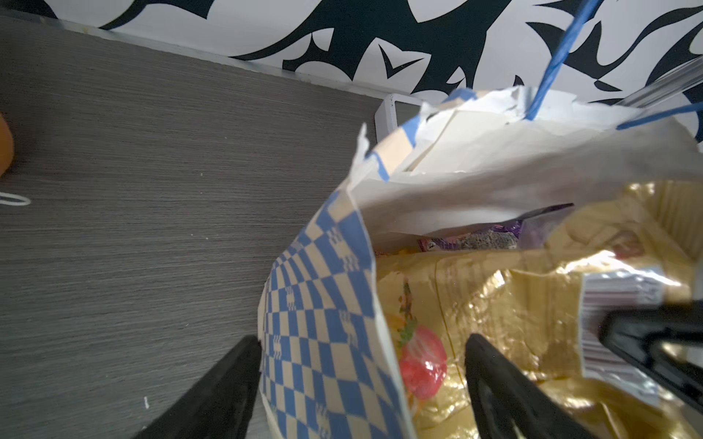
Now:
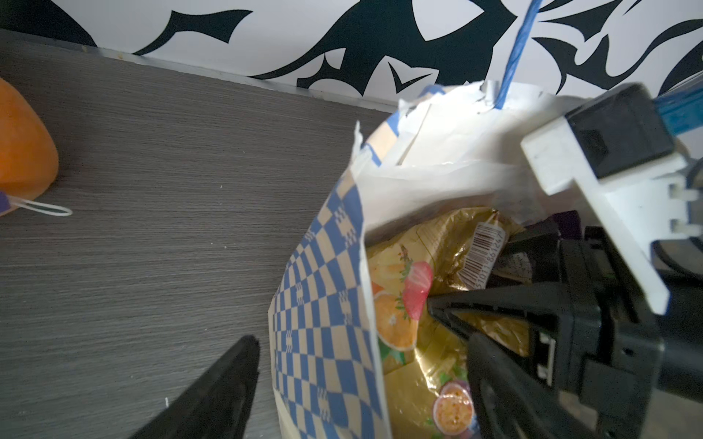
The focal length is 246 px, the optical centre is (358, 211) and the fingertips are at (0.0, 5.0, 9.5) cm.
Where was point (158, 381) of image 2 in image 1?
[136, 380]
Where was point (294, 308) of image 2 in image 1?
[284, 312]
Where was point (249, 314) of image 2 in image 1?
[234, 308]
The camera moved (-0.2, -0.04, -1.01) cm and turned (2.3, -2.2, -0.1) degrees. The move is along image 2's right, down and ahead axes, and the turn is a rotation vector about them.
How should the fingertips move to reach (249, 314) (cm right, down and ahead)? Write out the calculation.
Same point in image 1: (234, 308)
Lens distortion: small
Corrected for the turn = (234, 308) rotated by (-2.3, 2.2, 0.1) degrees = (244, 317)
Parallax in x = 244 − 249 = -5 px, too small to triangulate
Estimated depth ≈ 27.8 cm
Right of the camera ≈ -12.3 cm
Down from the camera ≈ 11.0 cm
From the fingertips = (right, down, depth) − fingertips = (-12.3, 11.0, 27.8) − (0.0, 5.0, 9.5) = (-12.3, 6.0, 18.3) cm
Would closing now pinch that exact spot? no
